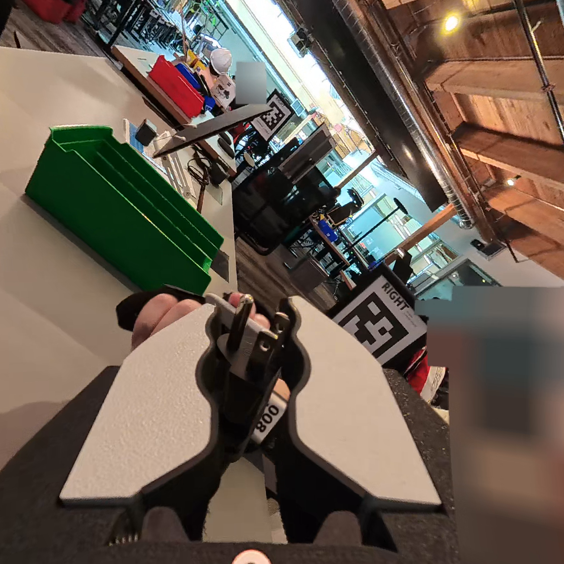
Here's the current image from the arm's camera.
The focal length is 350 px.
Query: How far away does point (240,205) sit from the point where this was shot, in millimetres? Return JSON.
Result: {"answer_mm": 2379}
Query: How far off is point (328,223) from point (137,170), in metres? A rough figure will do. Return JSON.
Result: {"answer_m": 4.56}
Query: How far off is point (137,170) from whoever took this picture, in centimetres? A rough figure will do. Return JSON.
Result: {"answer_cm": 67}
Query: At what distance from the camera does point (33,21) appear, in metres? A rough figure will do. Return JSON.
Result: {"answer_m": 3.37}
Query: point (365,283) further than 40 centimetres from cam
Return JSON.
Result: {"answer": true}
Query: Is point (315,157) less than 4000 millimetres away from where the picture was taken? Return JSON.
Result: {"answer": true}
